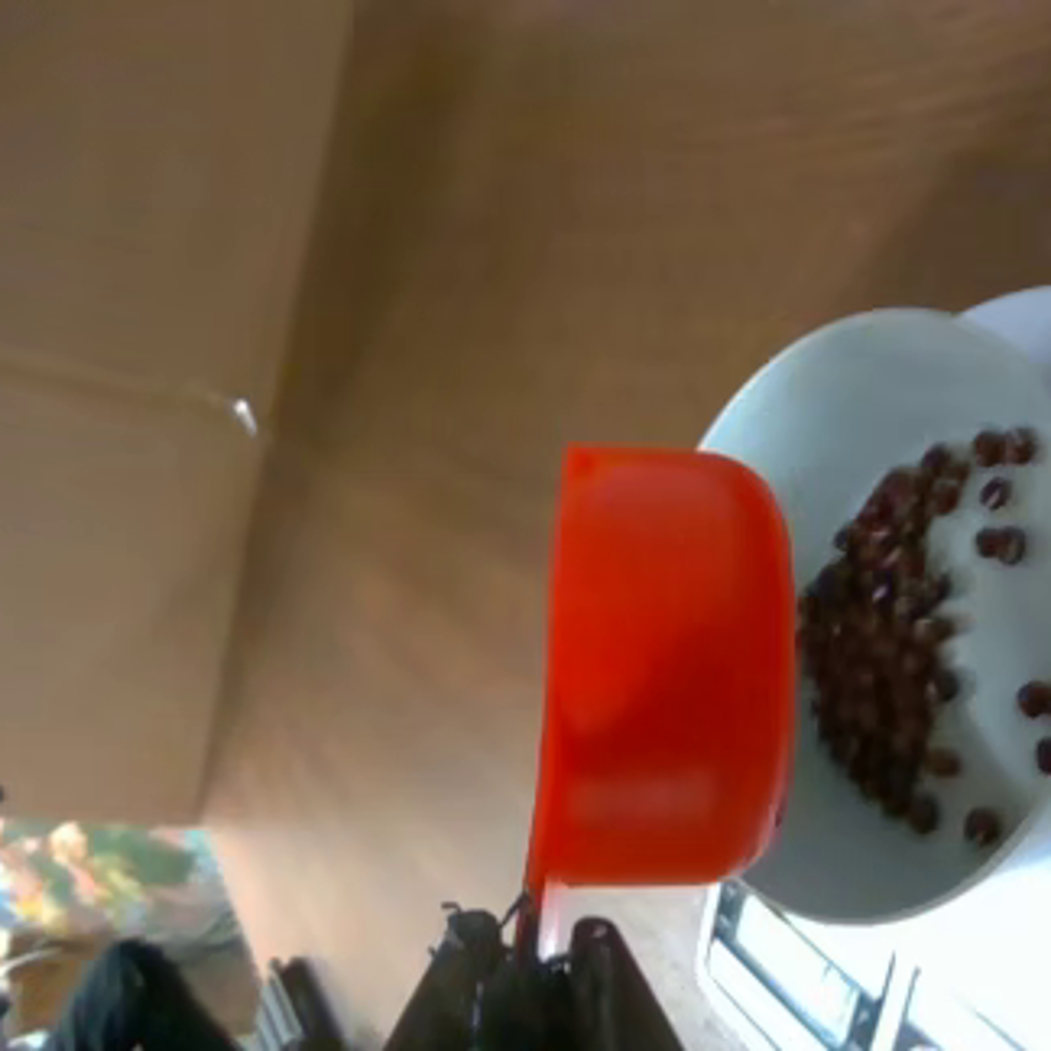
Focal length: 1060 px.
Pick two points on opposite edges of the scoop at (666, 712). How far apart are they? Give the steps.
True size ≈ 4.4 cm
Opposite edges: (653, 883), (687, 452)
Size in the image = sqrt((687 - 653)^2 + (883 - 452)^2) = 432 px
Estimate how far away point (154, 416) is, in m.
0.914
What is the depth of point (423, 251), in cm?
68.3
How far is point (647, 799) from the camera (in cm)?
9.7
